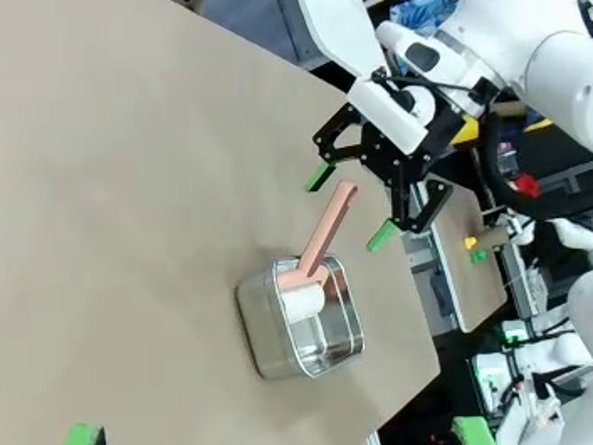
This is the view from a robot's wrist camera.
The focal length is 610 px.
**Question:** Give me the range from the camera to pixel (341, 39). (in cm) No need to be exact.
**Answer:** 142

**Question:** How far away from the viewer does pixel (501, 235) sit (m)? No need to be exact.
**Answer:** 2.67

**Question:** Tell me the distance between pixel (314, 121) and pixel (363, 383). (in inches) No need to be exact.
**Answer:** 17

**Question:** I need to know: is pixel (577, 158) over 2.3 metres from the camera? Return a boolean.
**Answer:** true

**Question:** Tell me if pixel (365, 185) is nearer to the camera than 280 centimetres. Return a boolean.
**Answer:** true

